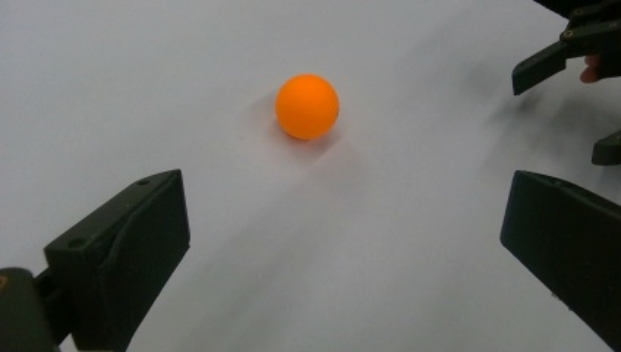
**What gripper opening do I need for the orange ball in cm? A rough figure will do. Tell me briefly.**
The orange ball: about 4 centimeters.

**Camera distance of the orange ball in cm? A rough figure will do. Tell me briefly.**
19 centimeters.

